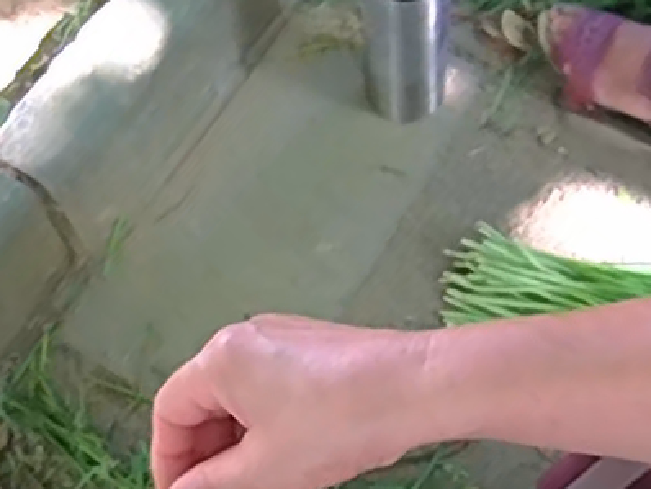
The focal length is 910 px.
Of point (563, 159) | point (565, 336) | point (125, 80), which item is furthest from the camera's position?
point (563, 159)

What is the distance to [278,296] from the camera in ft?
2.911

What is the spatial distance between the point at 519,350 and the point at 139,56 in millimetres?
630

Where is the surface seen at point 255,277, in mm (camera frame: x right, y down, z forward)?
(-70, 33, 907)

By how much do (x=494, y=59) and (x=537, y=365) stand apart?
28.30 inches

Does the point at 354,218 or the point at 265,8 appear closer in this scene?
the point at 354,218

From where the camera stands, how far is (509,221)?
91.8 centimetres

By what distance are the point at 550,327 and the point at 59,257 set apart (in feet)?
2.115

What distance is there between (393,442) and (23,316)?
61.4cm

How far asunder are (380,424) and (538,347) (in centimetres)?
6.4

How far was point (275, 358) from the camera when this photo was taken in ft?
1.154

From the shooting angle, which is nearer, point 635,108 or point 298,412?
point 298,412

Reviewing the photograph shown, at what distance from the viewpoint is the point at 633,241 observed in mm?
894

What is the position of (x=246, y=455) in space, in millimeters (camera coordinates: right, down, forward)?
(-31, 83, 358)

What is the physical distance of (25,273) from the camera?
2.760 ft

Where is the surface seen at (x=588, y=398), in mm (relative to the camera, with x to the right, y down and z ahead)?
(94, 55, 331)

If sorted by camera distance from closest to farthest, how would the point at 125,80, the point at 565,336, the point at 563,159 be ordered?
1. the point at 565,336
2. the point at 125,80
3. the point at 563,159

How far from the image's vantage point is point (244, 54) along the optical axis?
3.342 ft

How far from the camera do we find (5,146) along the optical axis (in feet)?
2.683

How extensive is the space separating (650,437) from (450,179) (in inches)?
24.38

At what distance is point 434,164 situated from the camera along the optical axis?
943 mm

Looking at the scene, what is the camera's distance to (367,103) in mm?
985

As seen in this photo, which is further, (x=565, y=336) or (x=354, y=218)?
(x=354, y=218)
